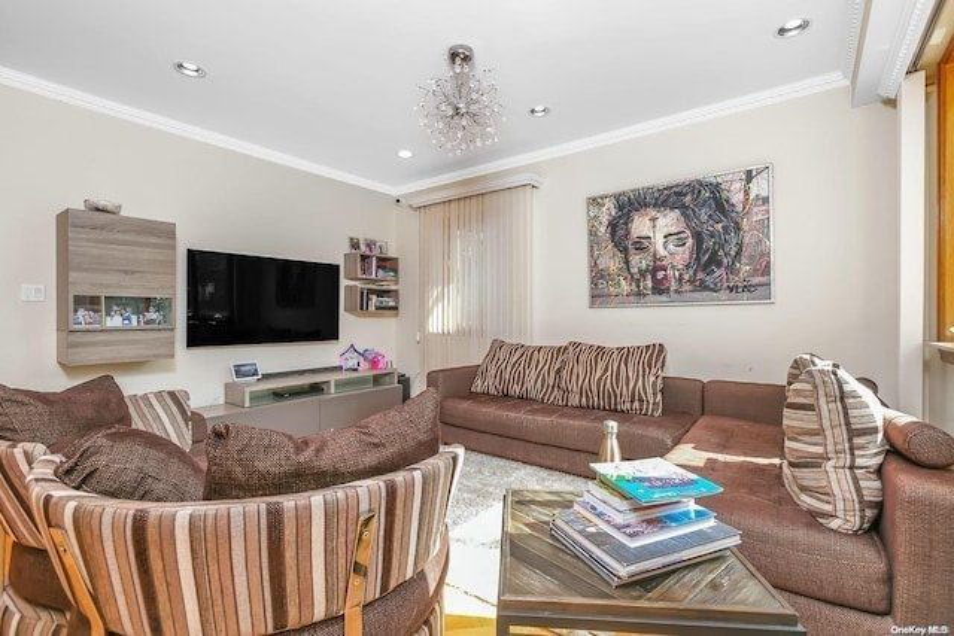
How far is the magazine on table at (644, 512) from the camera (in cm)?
115.1
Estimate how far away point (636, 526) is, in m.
1.122
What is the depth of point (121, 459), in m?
0.918
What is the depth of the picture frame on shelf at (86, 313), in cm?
286.3
